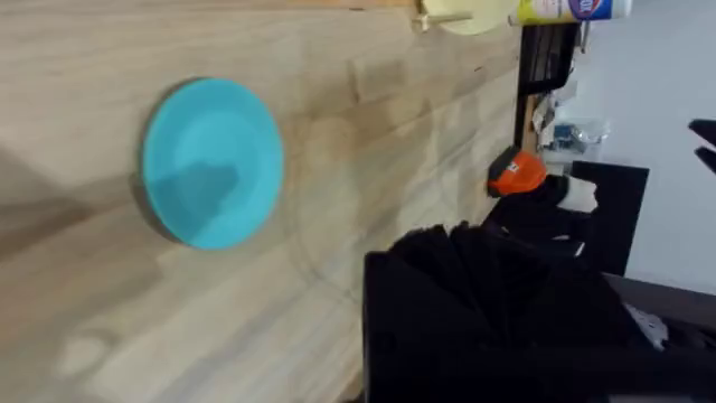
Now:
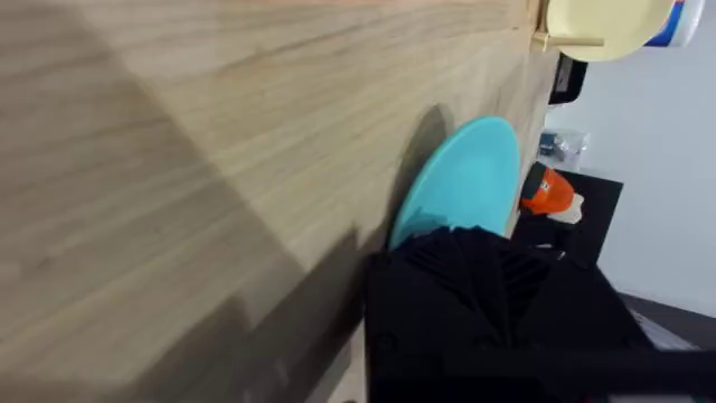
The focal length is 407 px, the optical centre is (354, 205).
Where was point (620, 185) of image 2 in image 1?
[645, 171]
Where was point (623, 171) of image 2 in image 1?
[650, 157]
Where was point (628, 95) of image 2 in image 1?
[643, 78]
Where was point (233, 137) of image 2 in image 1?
out of view
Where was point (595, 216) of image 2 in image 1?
[620, 204]
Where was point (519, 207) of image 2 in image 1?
[488, 191]
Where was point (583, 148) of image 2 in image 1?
[603, 136]
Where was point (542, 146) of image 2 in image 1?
[559, 138]
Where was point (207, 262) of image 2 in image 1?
out of view
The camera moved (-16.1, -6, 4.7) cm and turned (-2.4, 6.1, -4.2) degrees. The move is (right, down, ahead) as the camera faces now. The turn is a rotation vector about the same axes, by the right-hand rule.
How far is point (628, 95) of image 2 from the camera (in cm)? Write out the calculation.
In image 1: (643, 78)
Lens distortion: small
With the camera's turn undone = (643, 78) rotated by (2.4, -6.1, 4.2) degrees = (594, 87)
Disparity in x = 594 − 628 = -34 px
Pixels from centre = 594 − 354 = 240 px
Depth = (focal length × move right − pixels from centre × move ahead) ÷ disparity = (407 × (-16.1) − 240 × 4.7) ÷ (-34) = (-6552.7 − 1128) ÷ (-34) = -7680.7 ÷ (-34) = 225.9 cm
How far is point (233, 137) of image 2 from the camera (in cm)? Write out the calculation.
In image 1: out of view, so can't triangulate
Estimated depth ≈ 8.1 cm
